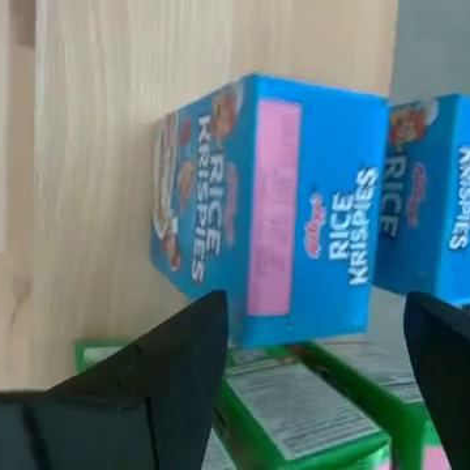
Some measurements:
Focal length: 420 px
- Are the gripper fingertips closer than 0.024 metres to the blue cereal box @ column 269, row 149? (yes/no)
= No.
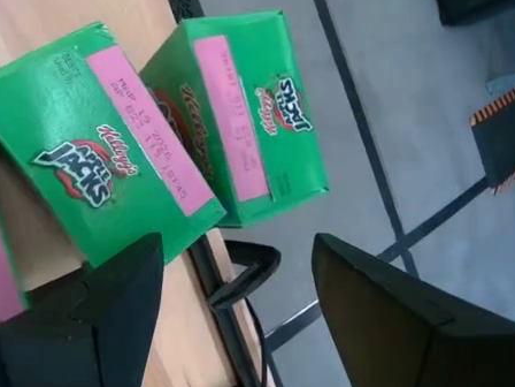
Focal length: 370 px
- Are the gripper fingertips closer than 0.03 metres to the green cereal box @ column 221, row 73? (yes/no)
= No.
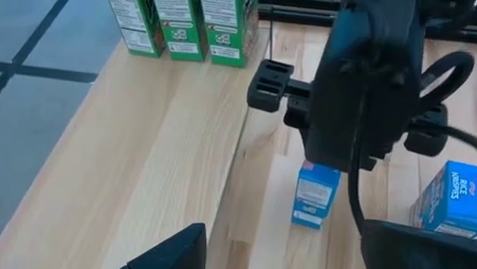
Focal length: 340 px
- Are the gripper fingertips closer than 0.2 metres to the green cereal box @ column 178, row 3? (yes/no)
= No.
